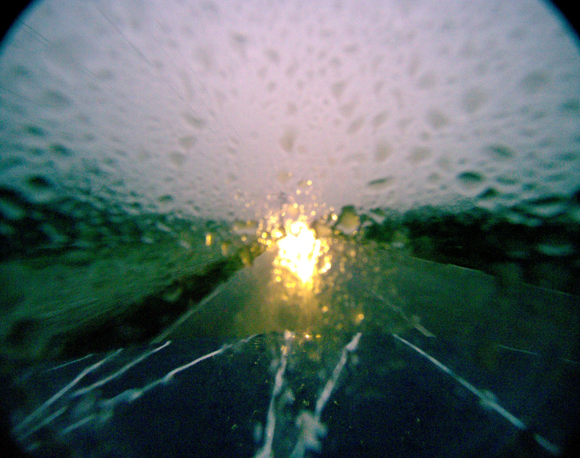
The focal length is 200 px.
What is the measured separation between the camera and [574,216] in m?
13.4

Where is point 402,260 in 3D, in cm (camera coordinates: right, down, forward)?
(531, 142, 974)

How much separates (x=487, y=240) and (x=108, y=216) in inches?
3161

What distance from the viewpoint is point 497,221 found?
1818 cm

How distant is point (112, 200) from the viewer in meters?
58.9

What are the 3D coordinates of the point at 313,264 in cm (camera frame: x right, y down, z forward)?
(101, 153, 929)

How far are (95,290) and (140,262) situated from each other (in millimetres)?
14530

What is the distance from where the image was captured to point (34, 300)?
14.3m

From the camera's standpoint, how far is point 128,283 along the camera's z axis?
60.3 feet

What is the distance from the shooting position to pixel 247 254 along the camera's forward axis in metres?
13.1

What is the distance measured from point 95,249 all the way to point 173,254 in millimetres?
25899

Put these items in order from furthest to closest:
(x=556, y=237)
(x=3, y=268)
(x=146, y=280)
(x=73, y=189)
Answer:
(x=73, y=189), (x=3, y=268), (x=146, y=280), (x=556, y=237)

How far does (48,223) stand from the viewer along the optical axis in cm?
4026

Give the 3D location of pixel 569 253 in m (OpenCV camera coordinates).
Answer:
(15.93, 1.29, 11.66)

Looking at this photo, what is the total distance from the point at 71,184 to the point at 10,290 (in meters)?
49.8

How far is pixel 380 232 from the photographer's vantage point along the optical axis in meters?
40.4

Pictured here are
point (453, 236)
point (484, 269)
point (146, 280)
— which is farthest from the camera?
point (453, 236)

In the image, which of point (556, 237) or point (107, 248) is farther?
point (107, 248)

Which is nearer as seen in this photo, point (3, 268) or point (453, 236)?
point (453, 236)

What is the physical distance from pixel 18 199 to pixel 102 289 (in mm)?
43762

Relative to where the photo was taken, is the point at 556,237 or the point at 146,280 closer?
the point at 556,237

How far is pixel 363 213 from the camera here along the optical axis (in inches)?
1751

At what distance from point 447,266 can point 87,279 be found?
1149 inches
